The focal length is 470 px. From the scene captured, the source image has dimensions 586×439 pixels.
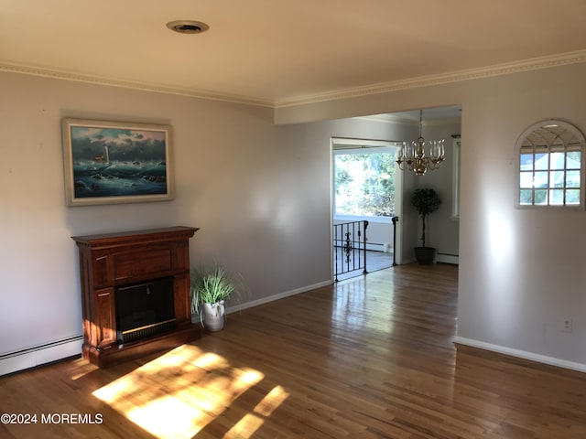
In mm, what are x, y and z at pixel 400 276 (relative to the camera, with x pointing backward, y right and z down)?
(-7156, 1635, 870)

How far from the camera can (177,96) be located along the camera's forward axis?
4.75 meters

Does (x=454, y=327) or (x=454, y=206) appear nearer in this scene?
(x=454, y=327)

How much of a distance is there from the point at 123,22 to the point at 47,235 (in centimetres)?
209

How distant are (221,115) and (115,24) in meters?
2.45

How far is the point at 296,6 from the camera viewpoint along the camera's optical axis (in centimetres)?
245

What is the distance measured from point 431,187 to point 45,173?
626cm

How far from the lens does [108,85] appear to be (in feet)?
13.9

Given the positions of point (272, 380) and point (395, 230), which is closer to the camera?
point (272, 380)

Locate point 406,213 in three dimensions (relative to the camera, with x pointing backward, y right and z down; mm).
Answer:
(-8078, 1940, -102)

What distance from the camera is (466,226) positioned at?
4.22 meters

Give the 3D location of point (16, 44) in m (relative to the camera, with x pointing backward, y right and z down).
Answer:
(-3.14, -1.85, -1.17)

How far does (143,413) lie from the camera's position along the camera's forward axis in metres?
3.13

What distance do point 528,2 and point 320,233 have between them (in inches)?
172

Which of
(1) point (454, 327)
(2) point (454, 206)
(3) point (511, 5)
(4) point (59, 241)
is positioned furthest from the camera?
(2) point (454, 206)

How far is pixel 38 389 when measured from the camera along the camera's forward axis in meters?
3.51

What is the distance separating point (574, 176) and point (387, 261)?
4.94 m

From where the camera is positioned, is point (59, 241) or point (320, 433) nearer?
point (320, 433)

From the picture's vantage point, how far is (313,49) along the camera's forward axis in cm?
329

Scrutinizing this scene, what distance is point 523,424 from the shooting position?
294cm

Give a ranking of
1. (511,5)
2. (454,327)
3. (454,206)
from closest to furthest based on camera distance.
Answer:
(511,5) < (454,327) < (454,206)

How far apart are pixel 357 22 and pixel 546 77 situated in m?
1.89

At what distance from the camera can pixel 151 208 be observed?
15.2 ft
